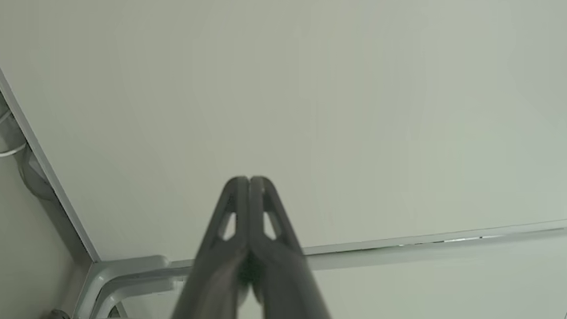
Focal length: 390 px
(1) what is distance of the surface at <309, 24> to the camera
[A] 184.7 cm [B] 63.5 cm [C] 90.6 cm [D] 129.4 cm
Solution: [B]
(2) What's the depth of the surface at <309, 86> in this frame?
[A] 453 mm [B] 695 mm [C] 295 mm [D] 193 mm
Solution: [B]
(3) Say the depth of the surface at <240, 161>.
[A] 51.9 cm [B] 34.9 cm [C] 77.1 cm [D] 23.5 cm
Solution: [C]
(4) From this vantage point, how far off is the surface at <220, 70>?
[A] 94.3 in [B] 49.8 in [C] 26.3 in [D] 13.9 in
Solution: [C]
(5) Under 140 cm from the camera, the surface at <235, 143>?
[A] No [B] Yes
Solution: [B]
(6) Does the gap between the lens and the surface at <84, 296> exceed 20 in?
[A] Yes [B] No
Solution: [A]
